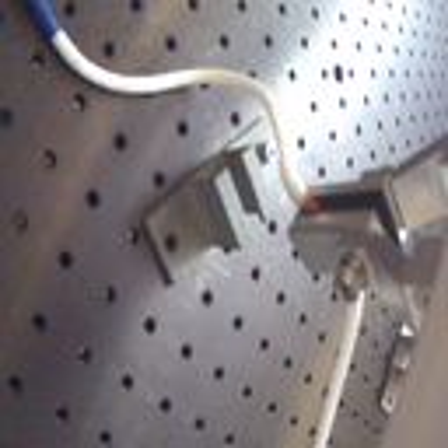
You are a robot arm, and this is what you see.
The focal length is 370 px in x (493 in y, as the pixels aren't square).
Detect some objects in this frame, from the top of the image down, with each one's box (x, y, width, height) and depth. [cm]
gray metal bracket: [144, 122, 126, 162], 17.7 cm
gray metal bracket: [382, 322, 34, 91], 32.1 cm

